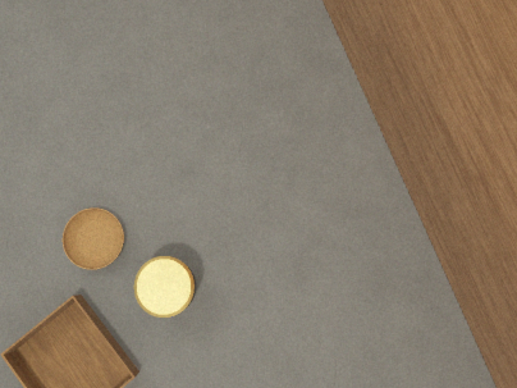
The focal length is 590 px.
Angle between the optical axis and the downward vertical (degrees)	10
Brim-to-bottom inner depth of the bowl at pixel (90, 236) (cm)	2.0
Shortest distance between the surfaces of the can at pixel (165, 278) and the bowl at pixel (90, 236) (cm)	4.5
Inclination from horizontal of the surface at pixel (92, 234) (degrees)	0
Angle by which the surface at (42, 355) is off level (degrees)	0
